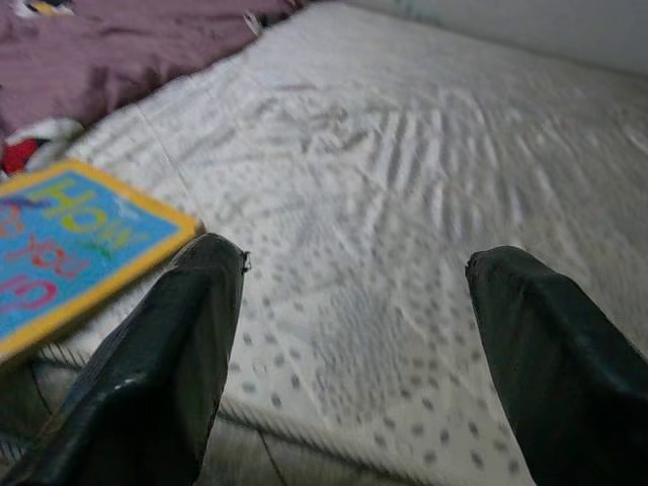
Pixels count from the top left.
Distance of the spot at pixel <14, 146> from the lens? 367 millimeters or so.
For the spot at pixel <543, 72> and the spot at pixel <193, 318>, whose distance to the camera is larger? The spot at pixel <543, 72>, it's more distant.
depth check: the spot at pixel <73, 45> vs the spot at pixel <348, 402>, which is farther That's the spot at pixel <73, 45>.
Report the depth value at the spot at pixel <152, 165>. I'd say 410 millimeters.
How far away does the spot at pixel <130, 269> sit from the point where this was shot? Looks like 291 millimeters.
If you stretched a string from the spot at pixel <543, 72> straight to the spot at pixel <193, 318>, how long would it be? The distance is about 1230 millimeters.
